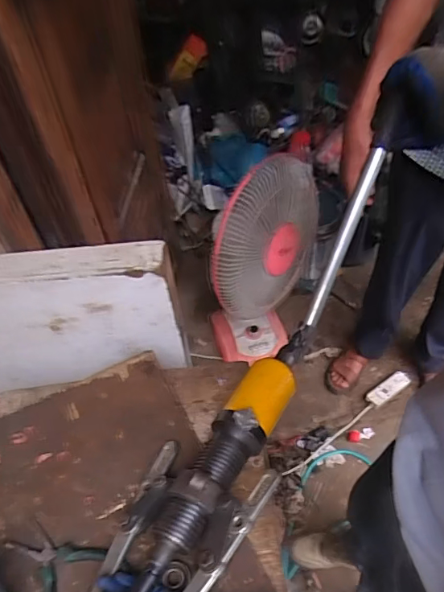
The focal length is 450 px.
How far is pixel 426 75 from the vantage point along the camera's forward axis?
589 millimetres

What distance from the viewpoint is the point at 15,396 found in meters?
0.651

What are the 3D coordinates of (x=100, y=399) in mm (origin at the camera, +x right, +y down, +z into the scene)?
(-174, 159, 626)

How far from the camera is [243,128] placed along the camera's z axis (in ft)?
6.468

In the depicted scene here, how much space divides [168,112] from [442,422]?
5.808 ft

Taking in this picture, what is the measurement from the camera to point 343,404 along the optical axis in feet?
4.658

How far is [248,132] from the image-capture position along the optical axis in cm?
196.2

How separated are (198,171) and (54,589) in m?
1.574

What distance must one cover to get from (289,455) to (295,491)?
12.0 cm

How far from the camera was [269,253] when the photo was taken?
1.267 metres

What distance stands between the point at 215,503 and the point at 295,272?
110.3cm

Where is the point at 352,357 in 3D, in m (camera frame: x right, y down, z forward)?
(0.427, 0.233, 1.466)

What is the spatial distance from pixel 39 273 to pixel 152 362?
18.5 cm

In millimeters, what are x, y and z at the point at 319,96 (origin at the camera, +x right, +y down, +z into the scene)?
(368, -647, 2016)

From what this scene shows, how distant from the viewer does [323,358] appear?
153.4cm

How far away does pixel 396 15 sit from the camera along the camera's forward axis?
86.1 cm

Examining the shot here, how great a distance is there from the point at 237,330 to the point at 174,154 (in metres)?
0.673

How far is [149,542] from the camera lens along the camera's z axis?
1.591ft
